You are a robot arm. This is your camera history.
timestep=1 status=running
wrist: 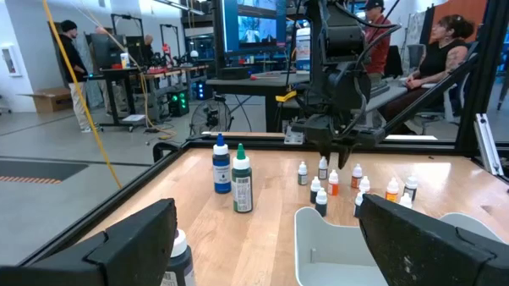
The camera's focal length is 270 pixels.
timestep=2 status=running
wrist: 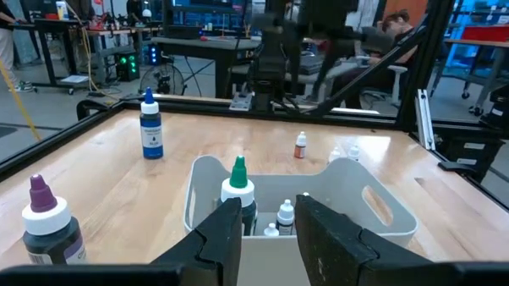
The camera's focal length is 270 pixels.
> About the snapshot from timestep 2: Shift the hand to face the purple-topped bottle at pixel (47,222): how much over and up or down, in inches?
5.5 in left and 1.9 in down.
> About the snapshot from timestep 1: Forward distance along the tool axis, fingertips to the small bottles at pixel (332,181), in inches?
14.1 in along the approach axis.
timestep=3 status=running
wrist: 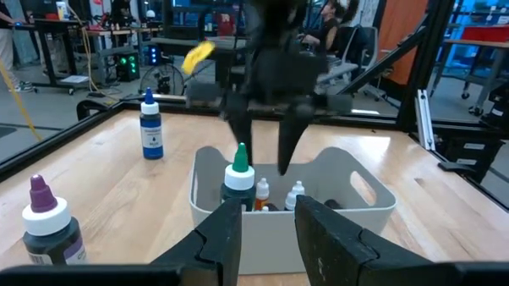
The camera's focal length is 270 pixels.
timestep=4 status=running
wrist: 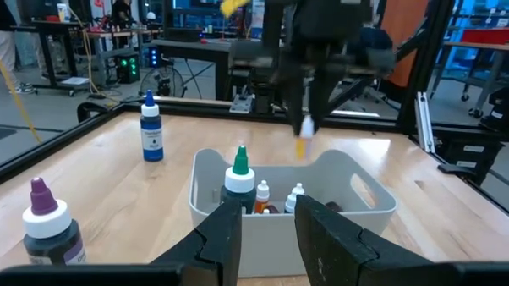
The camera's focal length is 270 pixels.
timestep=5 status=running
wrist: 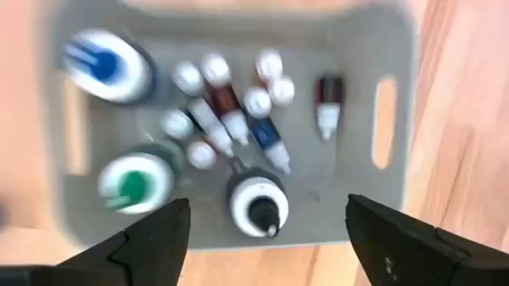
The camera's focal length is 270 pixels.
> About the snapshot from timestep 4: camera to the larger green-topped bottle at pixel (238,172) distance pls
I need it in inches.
9.8 in, roughly.
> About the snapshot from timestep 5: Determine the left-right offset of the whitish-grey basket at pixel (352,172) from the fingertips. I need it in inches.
Roughly 3.2 in right for the whitish-grey basket at pixel (352,172).
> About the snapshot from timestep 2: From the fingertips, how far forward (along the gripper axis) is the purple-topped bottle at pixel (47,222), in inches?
Estimated 2.3 in.
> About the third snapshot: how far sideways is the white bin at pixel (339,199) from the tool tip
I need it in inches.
Maybe 4.3 in right.
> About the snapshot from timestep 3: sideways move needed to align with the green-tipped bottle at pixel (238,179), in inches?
Close to 0.5 in left.
